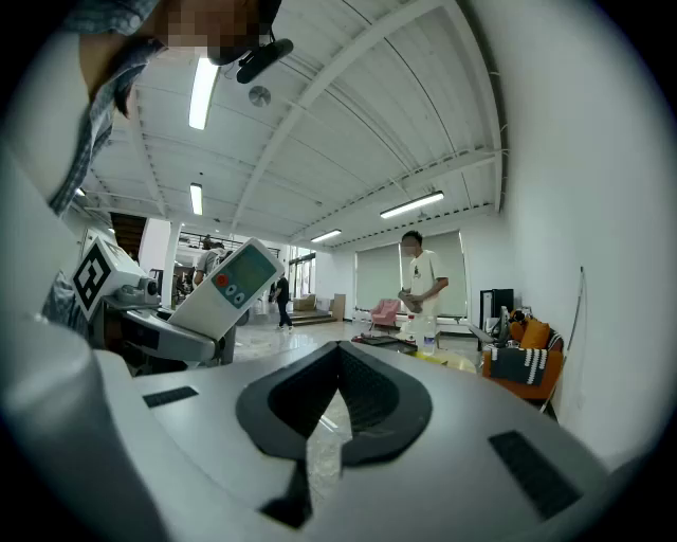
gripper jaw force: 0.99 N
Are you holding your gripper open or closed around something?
Closed around a remote
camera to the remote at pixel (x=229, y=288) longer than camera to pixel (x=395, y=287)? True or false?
false
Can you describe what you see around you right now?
I'm in a bright, white-walled room with a ribbed ceiling and long strip lights, and a white remote with a small screen is in front of me on the left. A person in a light T-shirt stands near a table with bottles on it, and someone in dark clothes is further back. There's also a pink chair in the background and an orange chair with things piled on it to the right.
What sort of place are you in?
I'm indoors in a large, open room with white walls and a shiny floor.
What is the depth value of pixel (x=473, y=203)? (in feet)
9.5
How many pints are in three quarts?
Six pints
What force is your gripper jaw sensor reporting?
It's reporting 0.99 N.
